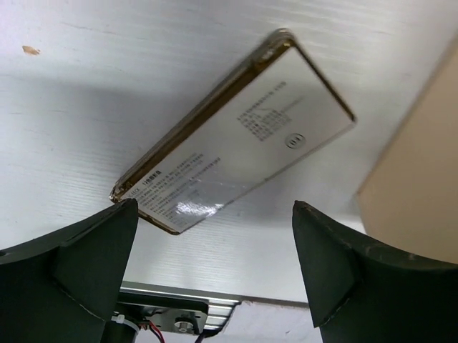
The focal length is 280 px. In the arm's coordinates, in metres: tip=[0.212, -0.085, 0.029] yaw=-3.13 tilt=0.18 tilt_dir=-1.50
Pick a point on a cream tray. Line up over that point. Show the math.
Cream tray: at (415, 179)
Going straight down, the gripper lands at: (214, 183)
Offset right in the image ≈ 0.085 m
Offset up in the image ≈ 0.032 m
Image right, in the arm's axes = (cos(yaw), sin(yaw)) = (cos(-3.13), sin(-3.13)) = (-1.000, -0.012)
Image up, in the arm's axes = (-sin(yaw), cos(yaw)) = (0.012, -1.000)
Move = offset right × image right + offset up × image up = 0.085 × (-1.000, -0.012) + 0.032 × (0.012, -1.000) = (-0.085, -0.033) m
Target = tip + move = (0.212, -0.085) + (-0.085, -0.033) = (0.127, -0.118) m
Distance to move = √((-0.085)² + (-0.033)²) = 0.091 m
Lined up already (within 0.02 m)? 0.091 ≥ 0.02, so no
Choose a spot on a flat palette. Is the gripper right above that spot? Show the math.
Flat palette: at (236, 136)
Going straight down, the gripper lands at: (214, 183)
Offset right in the image ≈ 0.011 m
Offset up in the image ≈ 0.035 m
Image right, in the arm's axes = (cos(yaw), sin(yaw)) = (cos(-3.13), sin(-3.13)) = (-1.000, -0.012)
Image up, in the arm's axes = (-sin(yaw), cos(yaw)) = (0.012, -1.000)
Move = offset right × image right + offset up × image up = 0.011 × (-1.000, -0.012) + 0.035 × (0.012, -1.000) = (-0.011, -0.035) m
Target = tip + move = (0.212, -0.085) + (-0.011, -0.035) = (0.201, -0.120) m
Distance to move = √((-0.011)² + (-0.035)²) = 0.037 m
Lined up (within 0.02 m)? 0.037 ≥ 0.02, so no
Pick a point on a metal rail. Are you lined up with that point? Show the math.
Metal rail: at (164, 314)
Going straight down, the gripper lands at: (214, 183)
Offset right in the image ≈ -0.059 m
Offset up in the image ≈ -0.191 m
Image right, in the arm's axes = (cos(yaw), sin(yaw)) = (cos(-3.13), sin(-3.13)) = (-1.000, -0.012)
Image up, in the arm's axes = (-sin(yaw), cos(yaw)) = (0.012, -1.000)
Move = offset right × image right + offset up × image up = -0.059 × (-1.000, -0.012) + (-0.191) × (0.012, -1.000) = (0.057, 0.192) m
Target = tip + move = (0.212, -0.085) + (0.057, 0.192) = (0.269, 0.107) m
Distance to move = √(0.057² + 0.192²) = 0.200 m
Lined up (within 0.02 m)? 0.200 ≥ 0.02, so no
